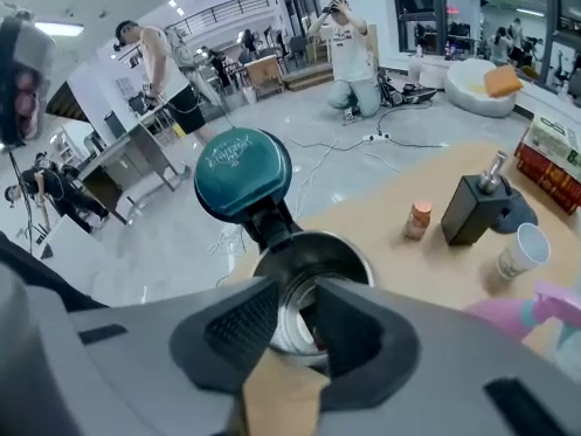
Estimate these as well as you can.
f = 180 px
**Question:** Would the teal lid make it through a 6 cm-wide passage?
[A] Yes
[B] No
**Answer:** [B] No

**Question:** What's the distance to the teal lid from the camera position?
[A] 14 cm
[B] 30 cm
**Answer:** [A] 14 cm

